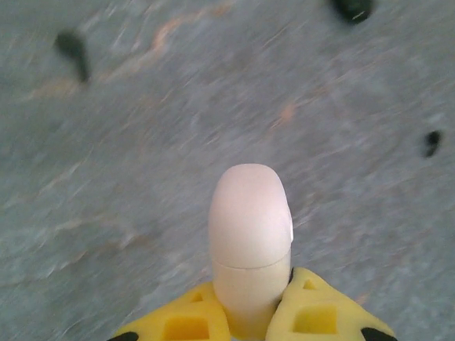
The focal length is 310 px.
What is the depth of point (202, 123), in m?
0.23
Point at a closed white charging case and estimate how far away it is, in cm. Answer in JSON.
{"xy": [249, 226], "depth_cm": 6.9}
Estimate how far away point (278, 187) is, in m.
0.08
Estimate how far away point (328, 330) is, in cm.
6.8
